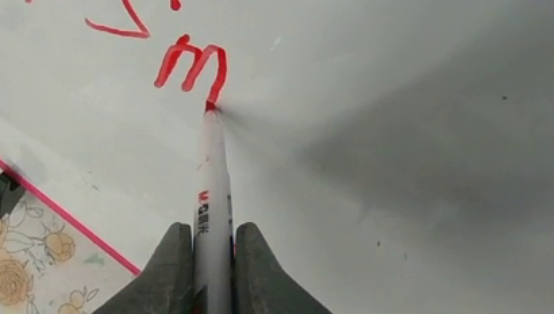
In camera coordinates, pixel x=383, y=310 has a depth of 20.5 centimetres.
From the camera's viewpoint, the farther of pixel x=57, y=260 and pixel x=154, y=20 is pixel x=57, y=260.
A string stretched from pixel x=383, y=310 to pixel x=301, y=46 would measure 9.9 centimetres.
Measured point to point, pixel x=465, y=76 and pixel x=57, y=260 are 26.6 centimetres apart.
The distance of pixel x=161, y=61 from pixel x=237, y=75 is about 3.0 centimetres.
